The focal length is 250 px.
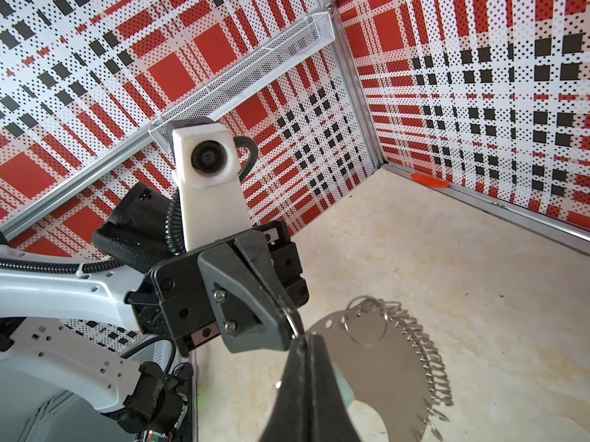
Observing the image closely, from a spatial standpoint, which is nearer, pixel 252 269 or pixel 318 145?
pixel 252 269

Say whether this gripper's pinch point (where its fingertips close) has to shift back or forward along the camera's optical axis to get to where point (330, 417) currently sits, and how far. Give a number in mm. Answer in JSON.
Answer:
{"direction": "back", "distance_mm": 35}

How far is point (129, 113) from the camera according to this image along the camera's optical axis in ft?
1.87

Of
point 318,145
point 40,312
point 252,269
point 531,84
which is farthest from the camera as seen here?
point 318,145

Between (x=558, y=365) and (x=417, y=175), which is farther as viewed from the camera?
(x=417, y=175)

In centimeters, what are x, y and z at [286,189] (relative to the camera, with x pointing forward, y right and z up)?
(77.7, -2.4, 9.3)

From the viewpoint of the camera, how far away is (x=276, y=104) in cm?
66.8

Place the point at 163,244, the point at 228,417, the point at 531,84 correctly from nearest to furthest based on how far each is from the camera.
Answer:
the point at 163,244 → the point at 531,84 → the point at 228,417

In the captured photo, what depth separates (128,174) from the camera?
0.61m

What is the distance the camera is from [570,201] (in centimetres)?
41.1

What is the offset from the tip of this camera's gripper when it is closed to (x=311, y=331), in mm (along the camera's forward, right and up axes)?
(40, 6, -7)

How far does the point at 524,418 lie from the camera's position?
289 millimetres

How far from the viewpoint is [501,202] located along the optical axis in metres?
0.51

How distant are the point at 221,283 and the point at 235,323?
1.20 inches

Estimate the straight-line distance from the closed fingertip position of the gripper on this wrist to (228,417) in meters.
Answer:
0.50

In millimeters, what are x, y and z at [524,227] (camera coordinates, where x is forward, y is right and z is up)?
(444, 431, -12)

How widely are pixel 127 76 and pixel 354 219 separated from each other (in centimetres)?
61.0

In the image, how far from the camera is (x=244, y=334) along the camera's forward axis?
155 millimetres

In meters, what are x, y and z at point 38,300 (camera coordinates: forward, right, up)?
(0.290, -0.282, -0.081)

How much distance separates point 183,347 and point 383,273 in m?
0.43

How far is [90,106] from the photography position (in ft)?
1.78

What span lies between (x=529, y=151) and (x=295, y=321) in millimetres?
536

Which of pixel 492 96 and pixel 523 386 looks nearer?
pixel 523 386

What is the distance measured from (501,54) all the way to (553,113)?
0.11 m

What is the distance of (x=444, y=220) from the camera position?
20.90 inches

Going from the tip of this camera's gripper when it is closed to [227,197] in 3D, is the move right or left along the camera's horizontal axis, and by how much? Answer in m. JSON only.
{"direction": "left", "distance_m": 0.050}

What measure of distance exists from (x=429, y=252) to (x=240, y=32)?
2.054 feet
